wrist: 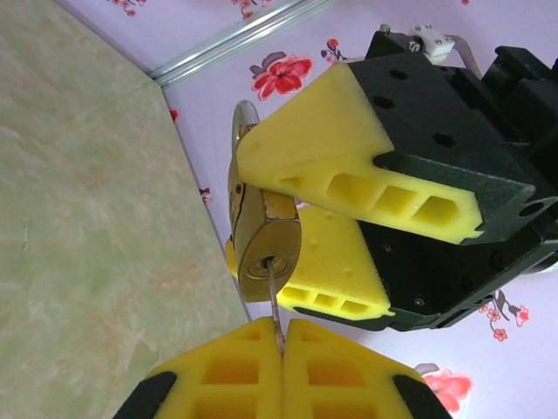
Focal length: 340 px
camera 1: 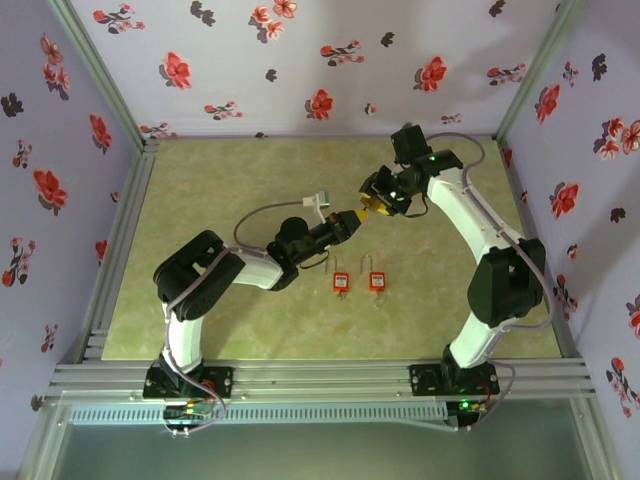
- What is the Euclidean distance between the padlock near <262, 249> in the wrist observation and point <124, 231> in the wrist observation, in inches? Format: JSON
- {"result_in": 11.8}
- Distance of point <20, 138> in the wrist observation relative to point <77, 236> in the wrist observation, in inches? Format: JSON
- {"result_in": 3.5}
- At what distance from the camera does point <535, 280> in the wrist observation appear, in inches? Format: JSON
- {"result_in": 21.6}
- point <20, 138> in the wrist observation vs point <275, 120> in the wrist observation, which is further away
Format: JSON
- {"result": "point <20, 138> in the wrist observation"}
